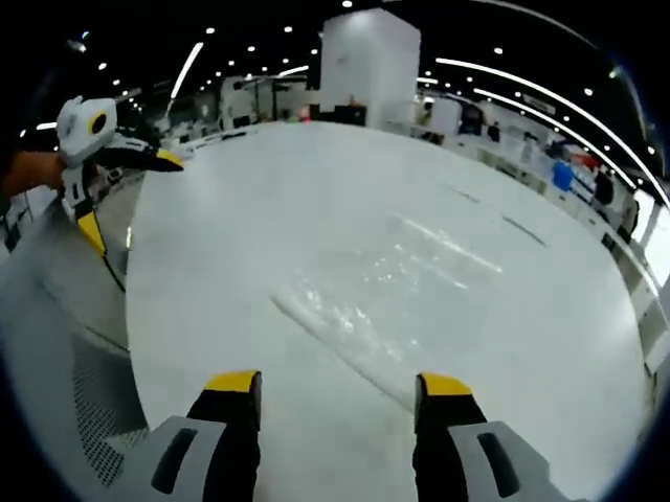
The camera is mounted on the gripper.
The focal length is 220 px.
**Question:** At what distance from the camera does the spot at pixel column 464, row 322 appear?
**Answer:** around 227 mm

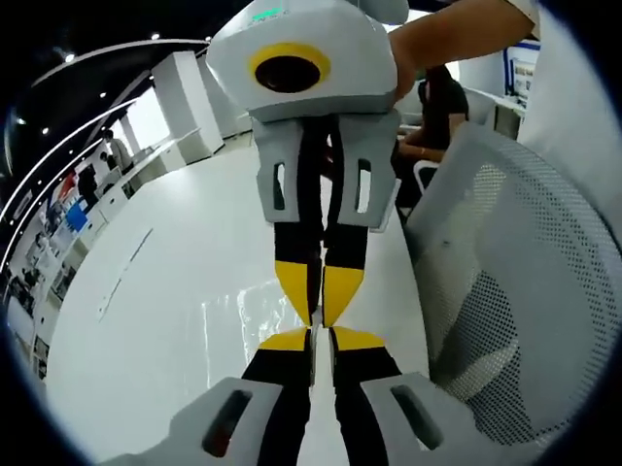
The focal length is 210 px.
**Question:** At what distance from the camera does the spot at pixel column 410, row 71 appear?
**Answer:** around 96 mm

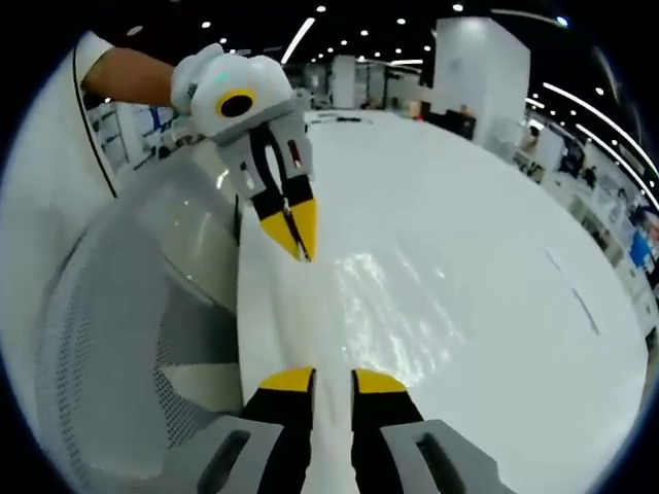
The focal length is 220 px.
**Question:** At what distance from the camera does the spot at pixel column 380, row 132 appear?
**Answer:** around 807 mm

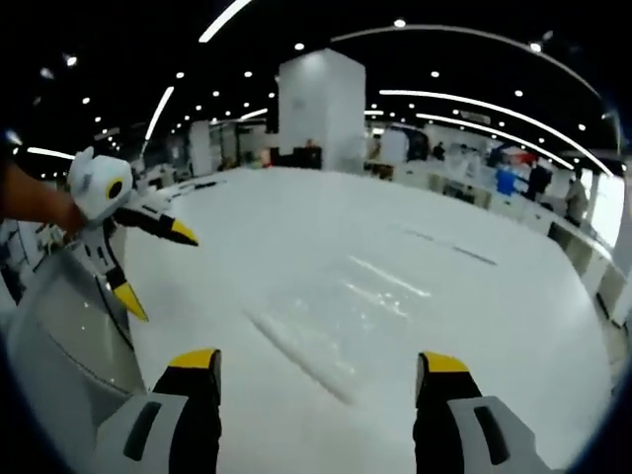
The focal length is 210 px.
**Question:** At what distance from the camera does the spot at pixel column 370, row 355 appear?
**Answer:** around 202 mm

